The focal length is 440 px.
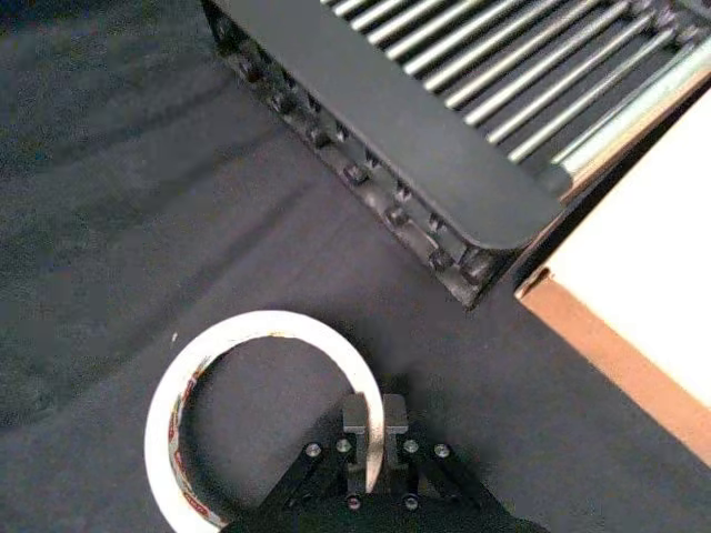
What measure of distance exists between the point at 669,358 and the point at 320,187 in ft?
0.58

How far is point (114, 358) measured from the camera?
0.21 meters

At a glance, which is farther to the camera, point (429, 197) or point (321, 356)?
point (321, 356)

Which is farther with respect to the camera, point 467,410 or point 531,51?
point 531,51

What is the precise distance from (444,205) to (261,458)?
0.439 feet

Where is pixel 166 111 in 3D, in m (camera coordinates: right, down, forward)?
(-0.116, -0.098, 0.262)

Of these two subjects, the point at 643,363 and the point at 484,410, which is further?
the point at 484,410

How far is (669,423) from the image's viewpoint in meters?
0.18

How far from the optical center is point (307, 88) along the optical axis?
15.2 centimetres

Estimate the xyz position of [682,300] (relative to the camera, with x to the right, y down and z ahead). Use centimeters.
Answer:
(13.5, 1.1, 18.0)

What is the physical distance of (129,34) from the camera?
0.946ft

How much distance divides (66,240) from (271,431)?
5.94 inches

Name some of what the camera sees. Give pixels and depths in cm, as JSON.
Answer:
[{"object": "white tape", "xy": [168, 389], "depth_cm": 18.3}]

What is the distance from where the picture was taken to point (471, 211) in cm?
13.0

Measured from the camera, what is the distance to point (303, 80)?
0.499ft

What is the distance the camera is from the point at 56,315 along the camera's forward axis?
214 millimetres

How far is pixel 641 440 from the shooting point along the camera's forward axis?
187 millimetres

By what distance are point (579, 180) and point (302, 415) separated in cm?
14.6
